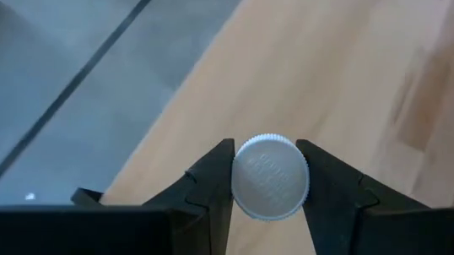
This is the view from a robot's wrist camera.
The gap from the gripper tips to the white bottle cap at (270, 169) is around 0.8 in.
